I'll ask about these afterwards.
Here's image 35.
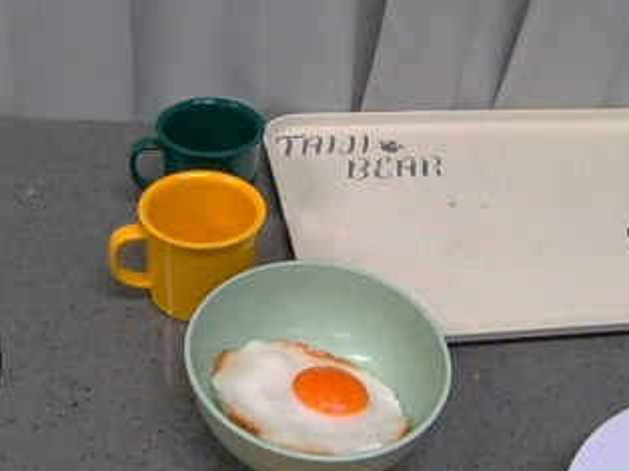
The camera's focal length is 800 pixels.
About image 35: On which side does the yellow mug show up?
left

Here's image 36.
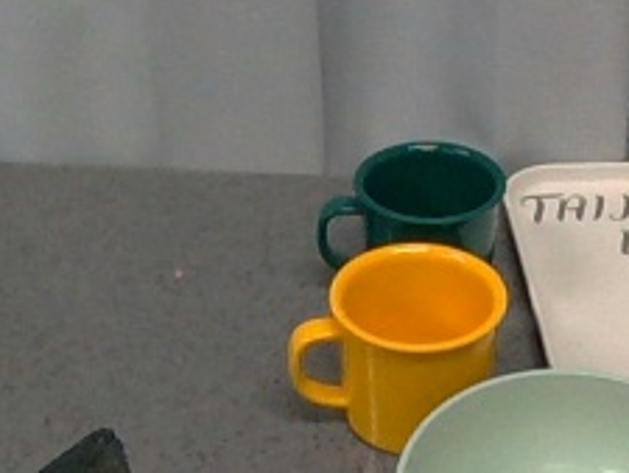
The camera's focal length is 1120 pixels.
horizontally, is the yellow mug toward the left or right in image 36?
right

